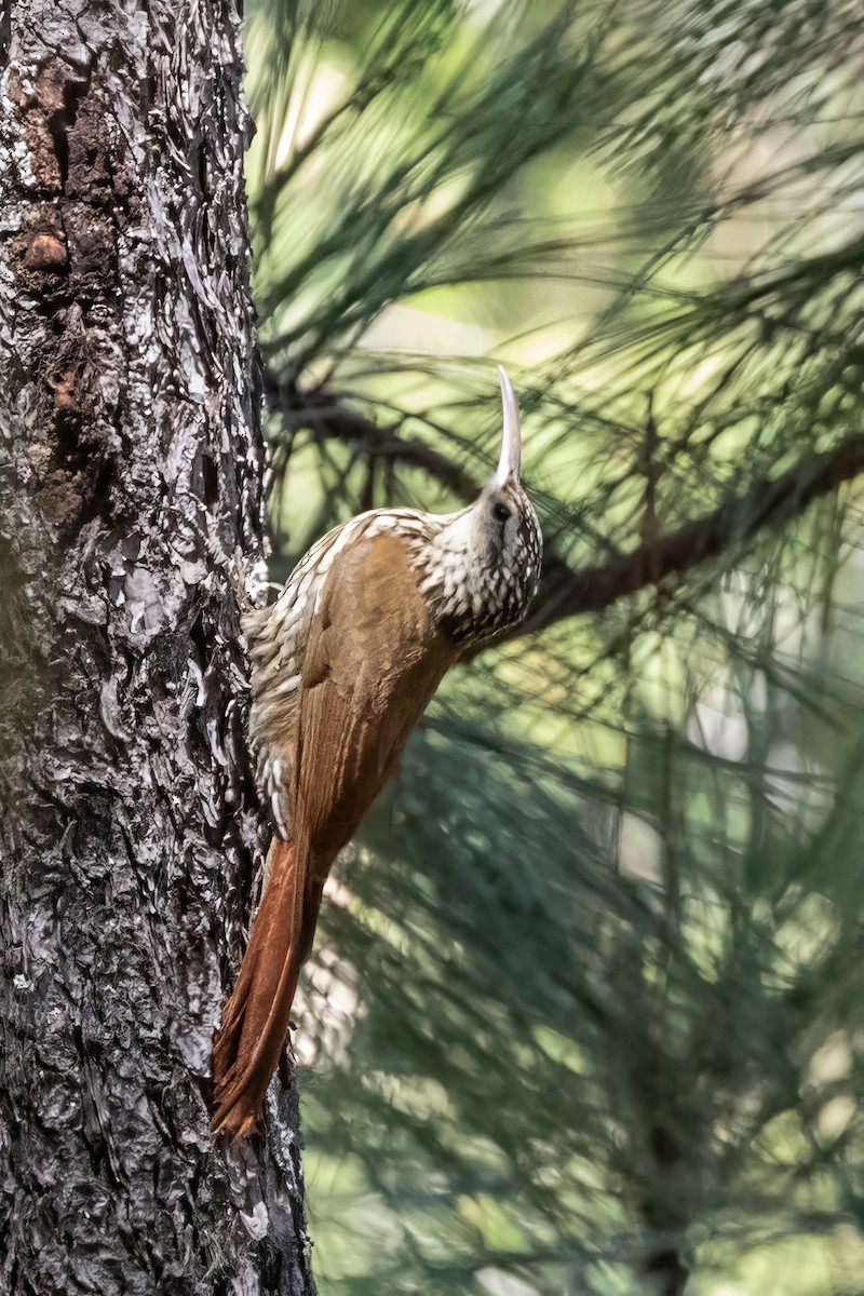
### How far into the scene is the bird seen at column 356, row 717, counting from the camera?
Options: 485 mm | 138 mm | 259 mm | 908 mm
485 mm

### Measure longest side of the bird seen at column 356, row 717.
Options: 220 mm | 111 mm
220 mm

